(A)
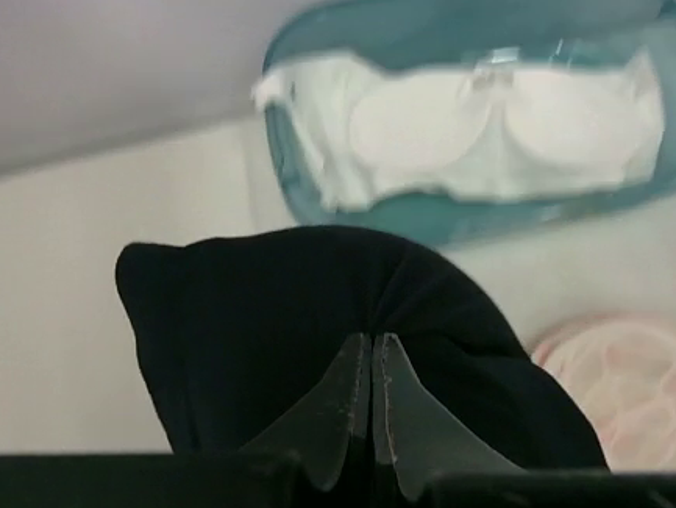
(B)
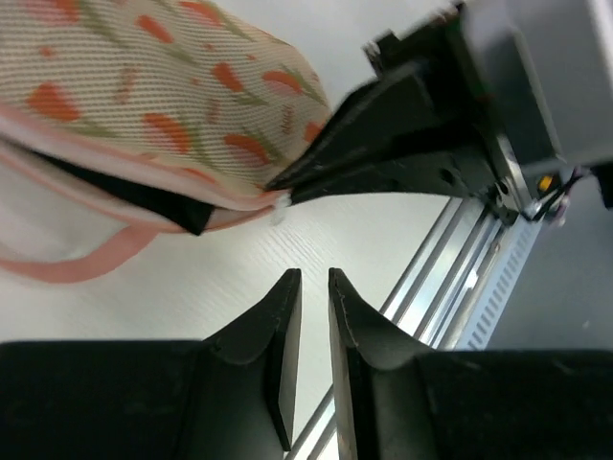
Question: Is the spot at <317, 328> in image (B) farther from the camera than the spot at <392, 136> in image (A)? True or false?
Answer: False

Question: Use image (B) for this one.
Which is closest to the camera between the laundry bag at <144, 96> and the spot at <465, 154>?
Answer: The spot at <465, 154>

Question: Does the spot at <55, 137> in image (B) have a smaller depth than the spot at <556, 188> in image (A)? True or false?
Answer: True

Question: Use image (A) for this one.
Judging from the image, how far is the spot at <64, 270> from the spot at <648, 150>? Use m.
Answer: 0.521 meters

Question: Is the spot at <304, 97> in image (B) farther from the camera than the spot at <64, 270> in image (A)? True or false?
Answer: False

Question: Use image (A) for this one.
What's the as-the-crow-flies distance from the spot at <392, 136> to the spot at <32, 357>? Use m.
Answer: 0.360 meters

